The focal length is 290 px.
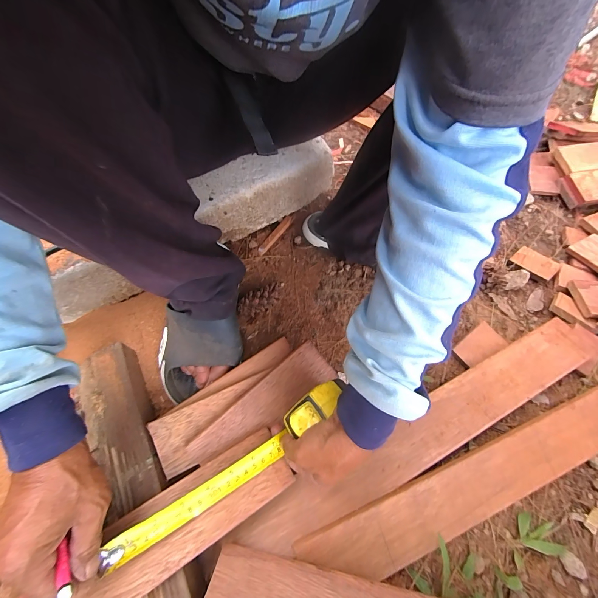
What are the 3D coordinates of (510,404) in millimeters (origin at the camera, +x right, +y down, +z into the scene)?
(271, 135, 375)

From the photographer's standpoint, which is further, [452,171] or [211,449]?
[211,449]

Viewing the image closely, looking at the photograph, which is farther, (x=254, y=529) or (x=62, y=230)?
(x=254, y=529)

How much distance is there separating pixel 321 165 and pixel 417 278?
0.367 m

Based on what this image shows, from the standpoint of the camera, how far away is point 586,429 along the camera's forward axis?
14.54 inches

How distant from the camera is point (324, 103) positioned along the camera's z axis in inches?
13.24

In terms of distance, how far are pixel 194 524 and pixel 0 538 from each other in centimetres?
14.1

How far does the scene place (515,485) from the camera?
0.338 meters

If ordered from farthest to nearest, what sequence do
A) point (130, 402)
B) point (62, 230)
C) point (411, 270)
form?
point (130, 402) > point (411, 270) > point (62, 230)

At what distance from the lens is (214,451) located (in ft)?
1.079

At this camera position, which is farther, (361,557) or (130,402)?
(130,402)

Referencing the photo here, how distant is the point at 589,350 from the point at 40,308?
0.653m

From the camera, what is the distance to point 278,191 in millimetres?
486

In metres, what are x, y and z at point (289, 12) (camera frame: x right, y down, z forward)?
(-0.005, -0.144, 0.147)

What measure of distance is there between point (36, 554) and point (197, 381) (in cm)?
19.6

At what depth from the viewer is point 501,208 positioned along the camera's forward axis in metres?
0.190

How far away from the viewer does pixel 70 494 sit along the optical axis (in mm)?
224

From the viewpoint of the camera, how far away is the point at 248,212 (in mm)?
477

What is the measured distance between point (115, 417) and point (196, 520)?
149 mm

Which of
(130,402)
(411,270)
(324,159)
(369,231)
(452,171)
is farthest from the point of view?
(324,159)

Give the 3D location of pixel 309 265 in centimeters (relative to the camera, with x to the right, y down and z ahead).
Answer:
(1.7, -5.7, 50.2)

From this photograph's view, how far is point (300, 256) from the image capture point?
512 millimetres

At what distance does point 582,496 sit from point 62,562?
537mm
